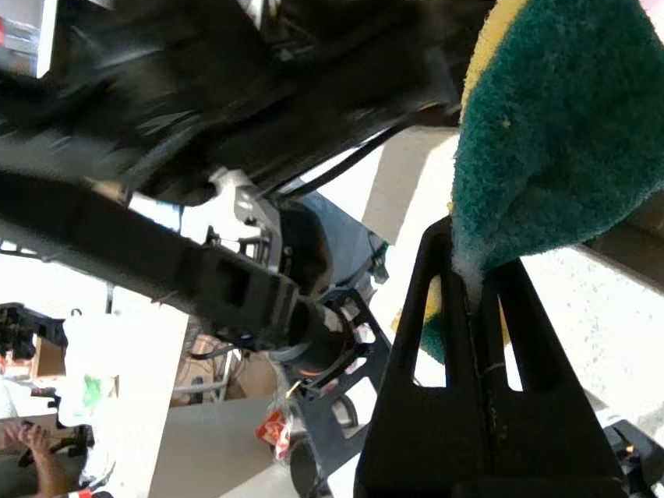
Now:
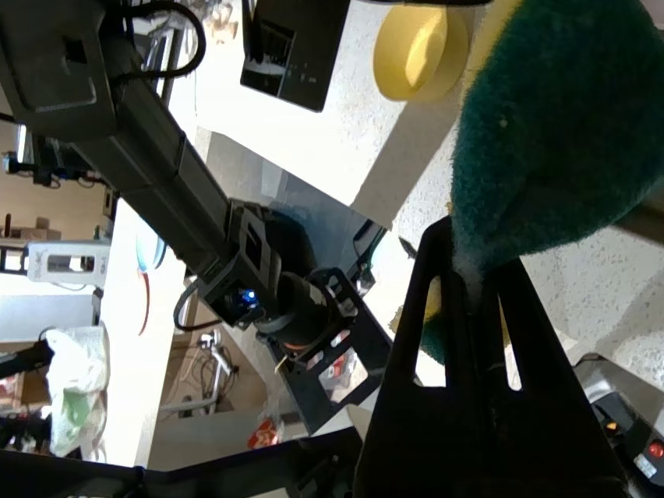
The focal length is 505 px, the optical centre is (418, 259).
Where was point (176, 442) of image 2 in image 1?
[187, 425]
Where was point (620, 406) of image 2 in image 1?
[638, 433]
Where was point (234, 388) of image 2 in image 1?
[245, 372]
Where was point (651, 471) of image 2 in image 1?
out of view
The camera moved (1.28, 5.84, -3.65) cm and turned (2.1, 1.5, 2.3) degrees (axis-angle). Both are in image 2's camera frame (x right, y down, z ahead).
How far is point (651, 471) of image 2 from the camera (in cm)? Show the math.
Same point in image 1: out of view, so can't triangulate
Depth ≈ 95.4 cm
